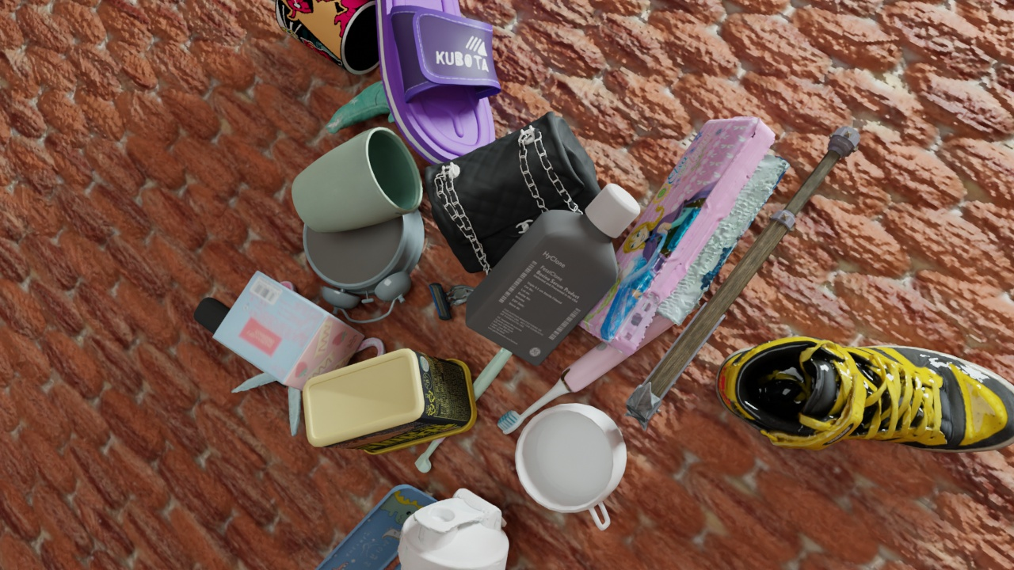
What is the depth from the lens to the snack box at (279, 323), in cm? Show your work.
Opposite edges: (238, 295), (347, 364)
Physical span across the line of sight ≈ 12.6 cm
Apparent span = √((347 − 238)² + (364 − 295)²) = 129 px
Focal length ≈ 730 px
Distance from the camera = focal length × physical span ÷ apparent span = 730 × 12.6 ÷ 129 = 71.3 cm
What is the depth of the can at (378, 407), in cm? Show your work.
Opposite edges: (304, 423), (472, 381)
Physical span across the line of sight ≈ 16.3 cm
Apparent span = √((472 − 304)² + (423 − 381)²) = 173 px
Distance from the camera = focal length × physical span ÷ apparent span = 730 × 16.3 ÷ 173 = 68.8 cm
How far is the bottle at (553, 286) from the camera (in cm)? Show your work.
Opposite edges: (627, 191), (493, 342)
Physical span across the line of sight ≈ 17.6 cm
Apparent span = √((627 − 493)² + (342 − 191)²) = 202 px
Distance from the camera = focal length × physical span ÷ apparent span = 730 × 17.6 ÷ 202 = 63.6 cm
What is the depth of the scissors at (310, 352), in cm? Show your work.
Opposite edges: (258, 272), (378, 355)
Physical span across the line of sight ≈ 15.4 cm
Apparent span = √((378 − 258)² + (355 − 272)²) = 146 px
Distance from the camera = focal length × physical span ÷ apparent span = 730 × 15.4 ÷ 146 = 77.0 cm
